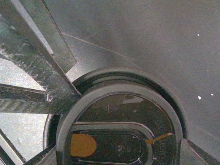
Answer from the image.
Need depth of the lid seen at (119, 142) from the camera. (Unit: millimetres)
84 mm
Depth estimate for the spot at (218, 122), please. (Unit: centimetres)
21.2 cm
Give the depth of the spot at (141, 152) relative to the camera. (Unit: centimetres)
8.5 cm
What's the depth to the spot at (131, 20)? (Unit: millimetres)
203 mm
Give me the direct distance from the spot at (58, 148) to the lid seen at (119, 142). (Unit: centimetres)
2.9 cm
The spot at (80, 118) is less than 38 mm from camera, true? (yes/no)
no
